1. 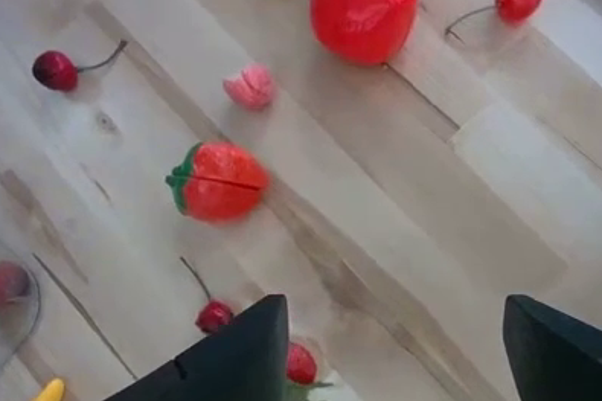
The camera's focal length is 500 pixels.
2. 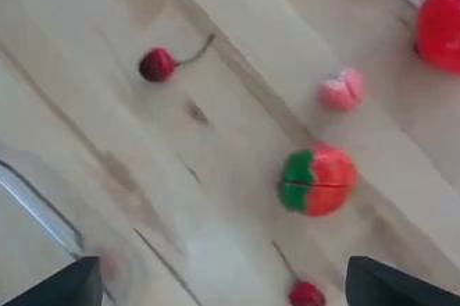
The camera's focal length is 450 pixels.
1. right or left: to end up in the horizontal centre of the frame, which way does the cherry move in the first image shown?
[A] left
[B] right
B
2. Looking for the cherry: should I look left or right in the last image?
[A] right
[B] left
A
